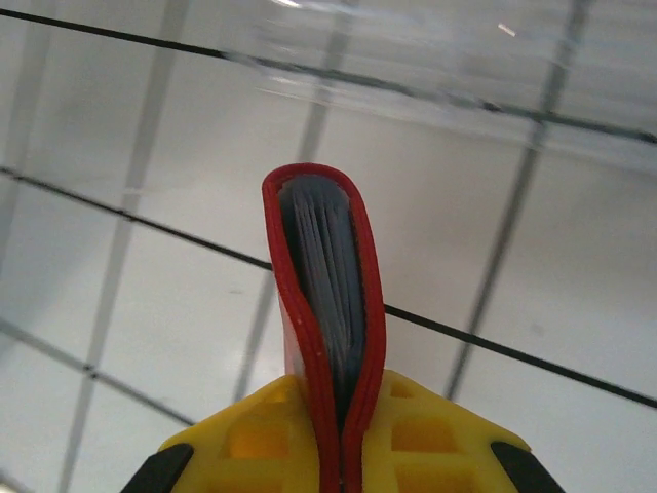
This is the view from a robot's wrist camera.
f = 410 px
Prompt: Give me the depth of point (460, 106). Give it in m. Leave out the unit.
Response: 0.180

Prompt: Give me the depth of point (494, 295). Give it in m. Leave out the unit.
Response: 0.178

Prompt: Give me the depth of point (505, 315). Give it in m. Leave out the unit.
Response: 0.176

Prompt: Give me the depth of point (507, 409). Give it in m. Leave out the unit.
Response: 0.177

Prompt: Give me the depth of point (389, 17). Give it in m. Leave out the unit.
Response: 0.188

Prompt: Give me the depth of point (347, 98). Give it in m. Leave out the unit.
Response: 0.195

